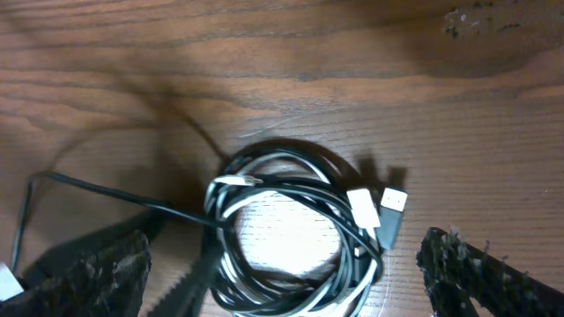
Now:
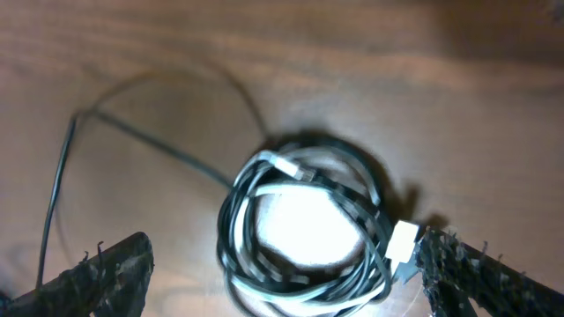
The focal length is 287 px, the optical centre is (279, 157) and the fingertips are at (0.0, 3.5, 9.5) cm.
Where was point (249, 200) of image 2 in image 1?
[222, 225]
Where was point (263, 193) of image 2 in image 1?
[231, 212]
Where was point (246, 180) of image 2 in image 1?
[212, 204]
